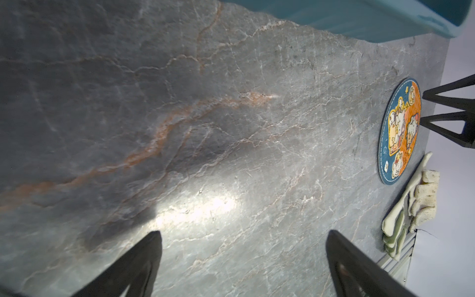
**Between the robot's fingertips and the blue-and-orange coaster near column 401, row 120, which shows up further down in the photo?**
The robot's fingertips are further down in the photo.

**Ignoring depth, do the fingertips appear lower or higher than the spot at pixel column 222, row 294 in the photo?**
The fingertips are higher in the photo.

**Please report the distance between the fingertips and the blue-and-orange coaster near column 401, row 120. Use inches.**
The gap is 14.0in.

